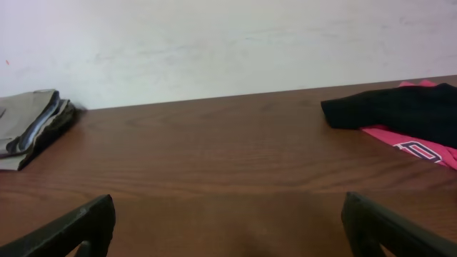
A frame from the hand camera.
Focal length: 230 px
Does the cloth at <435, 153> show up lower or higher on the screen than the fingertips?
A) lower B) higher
B
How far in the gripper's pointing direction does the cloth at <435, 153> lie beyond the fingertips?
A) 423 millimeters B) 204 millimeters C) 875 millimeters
B
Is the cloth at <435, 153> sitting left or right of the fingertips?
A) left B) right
B
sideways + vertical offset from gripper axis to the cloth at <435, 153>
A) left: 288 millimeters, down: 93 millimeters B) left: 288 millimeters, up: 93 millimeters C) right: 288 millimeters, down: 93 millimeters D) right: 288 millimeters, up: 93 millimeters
C
